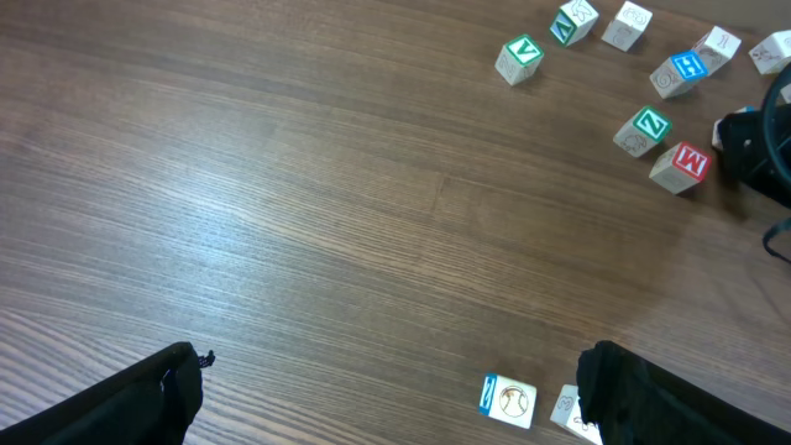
- gripper-frame offset to the small wooden cube located at <520, 57>: right: 0.119 metres, then up: 0.047 metres, then forward: 0.343 metres
- jaw tips to the pale wooden cube located at <682, 166> forward along the approach axis: 0.271 metres
- lateral gap from the jaws to the pale wooden cube located at <682, 166>: right: 0.256 metres
